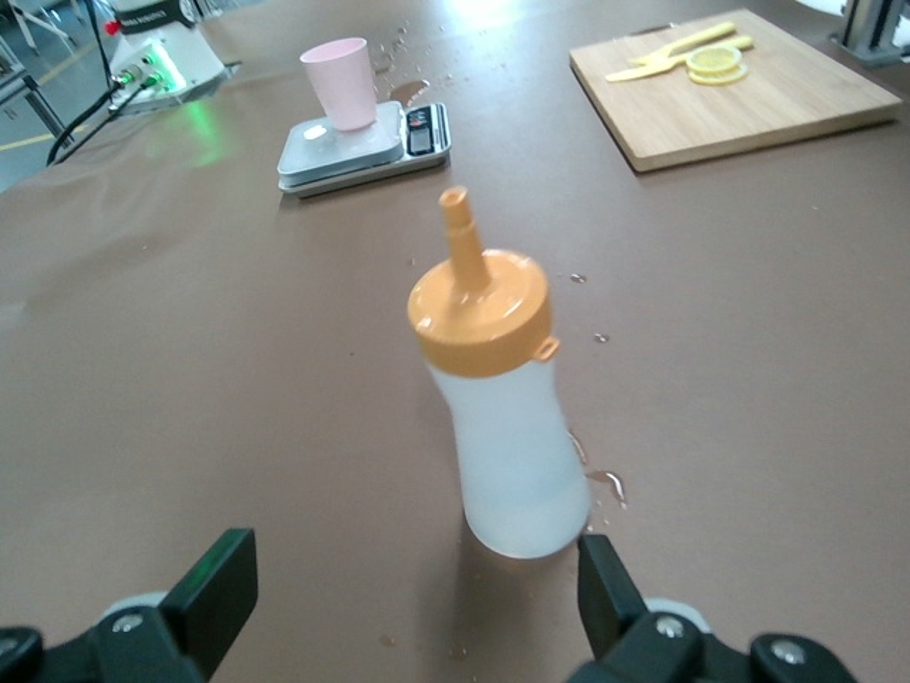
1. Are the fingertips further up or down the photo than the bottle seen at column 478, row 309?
In the photo, the fingertips appear further down.
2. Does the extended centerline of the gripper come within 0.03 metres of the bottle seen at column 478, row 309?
Nope.
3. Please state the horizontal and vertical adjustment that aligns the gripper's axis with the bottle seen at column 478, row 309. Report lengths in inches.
You'd move 0.7 inches to the right and 2.7 inches up.
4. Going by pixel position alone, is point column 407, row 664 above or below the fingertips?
Point column 407, row 664 appears below the fingertips in the camera image.
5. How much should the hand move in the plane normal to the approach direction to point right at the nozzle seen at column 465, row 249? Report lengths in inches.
The in-plane displacement from the gripper axis to the nozzle seen at column 465, row 249 amounts to 0.5 inches to the right and 3.5 inches up.
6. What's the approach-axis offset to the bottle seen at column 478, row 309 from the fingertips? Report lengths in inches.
The bottle seen at column 478, row 309 is 1.5 inches ahead.
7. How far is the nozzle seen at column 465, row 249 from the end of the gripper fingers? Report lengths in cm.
roughly 9.6 centimetres
